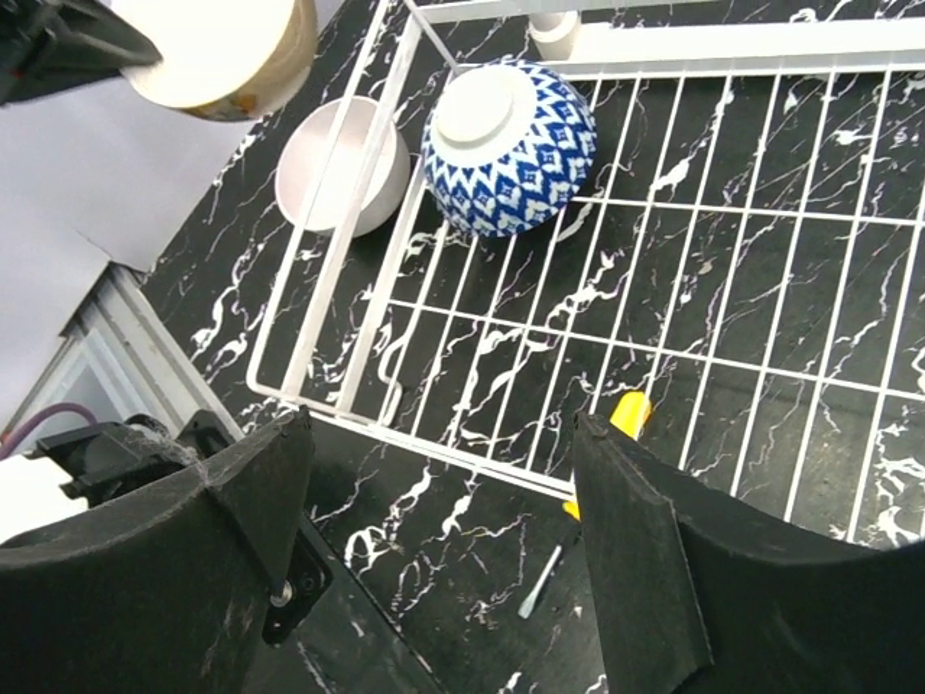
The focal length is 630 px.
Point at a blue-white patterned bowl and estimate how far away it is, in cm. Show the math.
Pixel: (509, 133)
Opposite edges: (429, 184), (587, 105)
Apparent span = sqrt((587 - 429)^2 + (184 - 105)^2) = 177 px
Real span ≈ 10.5 cm
Depth = focal length * real span / apparent span = 630 * 10.5 / 177 = 37.4 cm
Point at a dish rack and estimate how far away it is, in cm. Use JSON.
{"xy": [828, 51], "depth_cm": 34.9}
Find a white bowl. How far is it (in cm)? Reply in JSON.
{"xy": [297, 158], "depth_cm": 49.9}
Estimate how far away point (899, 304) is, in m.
0.33
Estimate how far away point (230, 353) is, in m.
0.54
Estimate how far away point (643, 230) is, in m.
0.40
